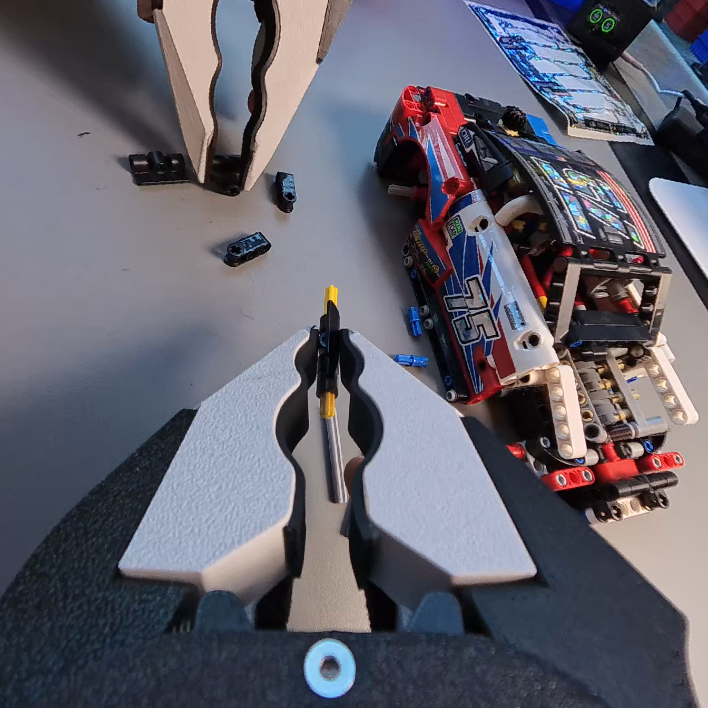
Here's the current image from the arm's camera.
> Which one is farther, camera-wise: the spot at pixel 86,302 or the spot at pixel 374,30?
The spot at pixel 374,30
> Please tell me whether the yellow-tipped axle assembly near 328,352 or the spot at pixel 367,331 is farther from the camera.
The spot at pixel 367,331
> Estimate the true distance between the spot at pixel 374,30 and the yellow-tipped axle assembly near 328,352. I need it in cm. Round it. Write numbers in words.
Thirty-four centimetres
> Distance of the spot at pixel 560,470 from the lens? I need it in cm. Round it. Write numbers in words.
Eighteen centimetres
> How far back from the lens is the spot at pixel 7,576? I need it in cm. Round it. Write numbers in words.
Eleven centimetres
